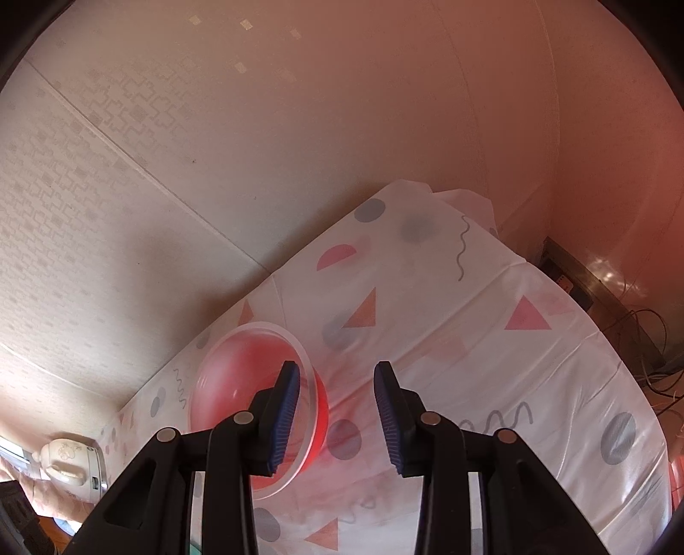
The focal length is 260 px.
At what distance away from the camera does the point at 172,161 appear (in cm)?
18.9

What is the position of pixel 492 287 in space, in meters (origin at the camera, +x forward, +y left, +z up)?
(0.144, -0.098, 0.007)

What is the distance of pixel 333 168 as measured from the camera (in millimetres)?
269

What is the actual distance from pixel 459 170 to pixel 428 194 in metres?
0.195

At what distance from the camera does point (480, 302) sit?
0.146m

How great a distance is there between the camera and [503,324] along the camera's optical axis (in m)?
0.132

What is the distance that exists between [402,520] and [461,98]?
449 mm

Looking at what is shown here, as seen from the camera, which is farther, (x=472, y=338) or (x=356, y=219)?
(x=356, y=219)

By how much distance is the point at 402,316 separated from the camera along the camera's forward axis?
17.2 centimetres

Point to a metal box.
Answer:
(579, 290)

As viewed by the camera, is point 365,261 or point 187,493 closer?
point 187,493

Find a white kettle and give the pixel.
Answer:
(64, 461)

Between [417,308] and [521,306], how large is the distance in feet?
0.229

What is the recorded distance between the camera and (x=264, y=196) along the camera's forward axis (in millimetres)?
260

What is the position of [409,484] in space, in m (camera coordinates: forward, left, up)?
(0.121, -0.042, -0.108)

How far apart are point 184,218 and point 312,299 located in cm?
16.3

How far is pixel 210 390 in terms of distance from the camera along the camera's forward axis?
17.6 centimetres

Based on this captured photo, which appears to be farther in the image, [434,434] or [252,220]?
[252,220]

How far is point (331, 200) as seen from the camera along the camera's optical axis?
0.974 ft

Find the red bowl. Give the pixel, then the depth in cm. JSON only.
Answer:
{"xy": [240, 384], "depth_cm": 18.6}
